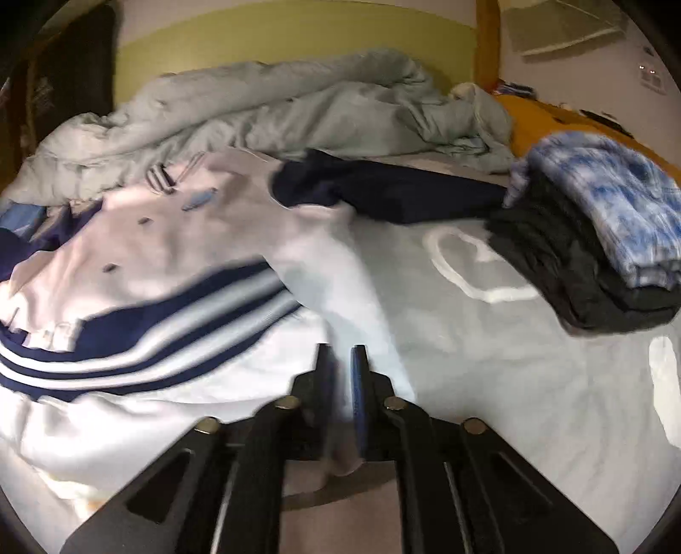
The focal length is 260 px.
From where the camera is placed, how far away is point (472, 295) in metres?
0.189

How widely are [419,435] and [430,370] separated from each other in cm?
8.8

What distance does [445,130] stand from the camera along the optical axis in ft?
1.859

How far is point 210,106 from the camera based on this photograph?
42.4 cm

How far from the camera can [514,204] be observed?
0.781 feet

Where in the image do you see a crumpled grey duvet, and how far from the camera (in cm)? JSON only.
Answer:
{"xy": [277, 107], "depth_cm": 47.1}

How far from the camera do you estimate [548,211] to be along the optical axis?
0.180 metres

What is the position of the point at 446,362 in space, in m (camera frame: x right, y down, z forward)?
(0.066, 0.047, 0.146)

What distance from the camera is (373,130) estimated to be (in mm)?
498

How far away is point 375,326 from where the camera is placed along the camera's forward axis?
141 mm

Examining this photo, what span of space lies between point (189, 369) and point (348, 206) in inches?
8.90

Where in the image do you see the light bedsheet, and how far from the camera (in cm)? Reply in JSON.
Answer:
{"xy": [511, 362], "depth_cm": 14.0}

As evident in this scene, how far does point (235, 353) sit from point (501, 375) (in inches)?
6.33

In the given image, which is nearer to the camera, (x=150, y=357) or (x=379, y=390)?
(x=379, y=390)

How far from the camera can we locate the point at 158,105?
404 millimetres

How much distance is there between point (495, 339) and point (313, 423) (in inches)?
5.59

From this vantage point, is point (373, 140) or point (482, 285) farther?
point (373, 140)

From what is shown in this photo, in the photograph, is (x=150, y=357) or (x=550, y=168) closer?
(x=150, y=357)

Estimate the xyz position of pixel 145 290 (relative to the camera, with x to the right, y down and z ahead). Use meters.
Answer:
(-0.178, 0.005, 0.193)
